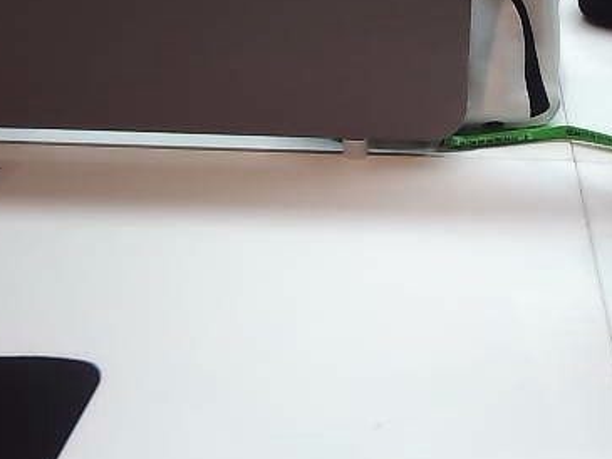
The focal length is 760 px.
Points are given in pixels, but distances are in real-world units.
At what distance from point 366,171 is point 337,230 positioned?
0.292 ft

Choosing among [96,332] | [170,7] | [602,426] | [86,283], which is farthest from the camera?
[170,7]

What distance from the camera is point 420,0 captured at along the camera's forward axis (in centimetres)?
59.0

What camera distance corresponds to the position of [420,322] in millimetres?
506

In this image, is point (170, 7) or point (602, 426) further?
point (170, 7)

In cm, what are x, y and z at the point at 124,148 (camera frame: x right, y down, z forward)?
(-16.9, -7.7, 73.7)

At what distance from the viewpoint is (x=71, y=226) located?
2.090 ft

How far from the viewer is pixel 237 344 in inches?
19.94

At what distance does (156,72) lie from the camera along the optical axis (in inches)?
26.69

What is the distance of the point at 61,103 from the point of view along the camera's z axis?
71.8cm

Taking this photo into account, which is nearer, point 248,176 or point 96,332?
point 96,332

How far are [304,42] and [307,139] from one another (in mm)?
117

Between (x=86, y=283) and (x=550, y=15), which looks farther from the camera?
(x=550, y=15)

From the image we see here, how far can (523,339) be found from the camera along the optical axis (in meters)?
0.485

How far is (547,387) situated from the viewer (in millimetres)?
450

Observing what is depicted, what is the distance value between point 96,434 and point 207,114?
324 millimetres

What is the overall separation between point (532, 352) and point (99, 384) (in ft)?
0.884

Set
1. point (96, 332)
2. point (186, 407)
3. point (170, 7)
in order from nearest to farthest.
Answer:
point (186, 407), point (96, 332), point (170, 7)

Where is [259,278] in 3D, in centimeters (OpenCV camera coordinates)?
(-3.4, 3.6, 56.0)

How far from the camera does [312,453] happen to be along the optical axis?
43.0 cm

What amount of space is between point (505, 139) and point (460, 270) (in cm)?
19.1

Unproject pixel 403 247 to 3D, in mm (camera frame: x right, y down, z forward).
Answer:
(74, 13, 575)

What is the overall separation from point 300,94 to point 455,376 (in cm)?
30.1
